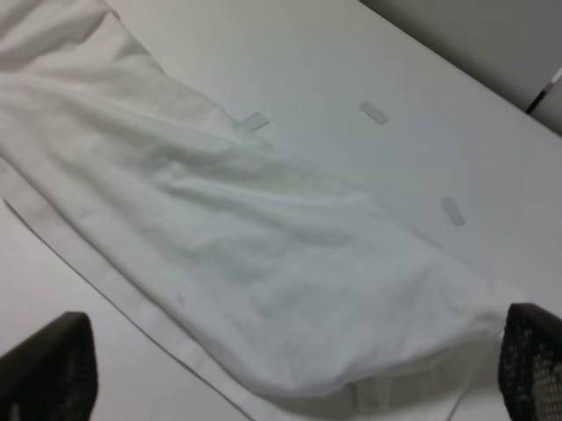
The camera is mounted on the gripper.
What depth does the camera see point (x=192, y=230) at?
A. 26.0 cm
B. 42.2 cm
B
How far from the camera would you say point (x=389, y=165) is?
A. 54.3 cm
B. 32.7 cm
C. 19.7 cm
A
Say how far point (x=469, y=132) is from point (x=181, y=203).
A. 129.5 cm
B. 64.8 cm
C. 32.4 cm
C
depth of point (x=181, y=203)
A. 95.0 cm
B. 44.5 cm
B
